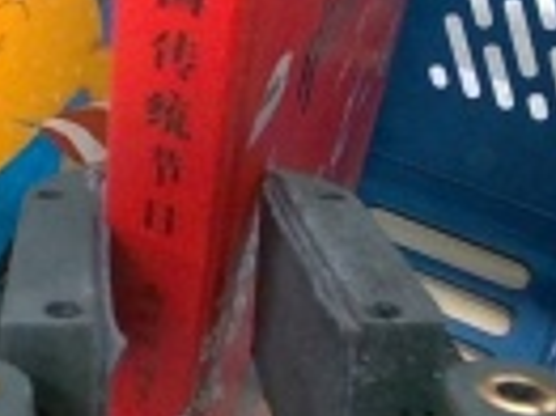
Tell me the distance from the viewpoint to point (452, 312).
0.310 meters from the camera.
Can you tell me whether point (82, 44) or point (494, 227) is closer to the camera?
Point (82, 44) is closest.
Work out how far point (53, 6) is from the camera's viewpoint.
I'd say 0.209 meters.
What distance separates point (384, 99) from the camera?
About 0.333 meters.
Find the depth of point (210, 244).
I'd say 0.092 meters.
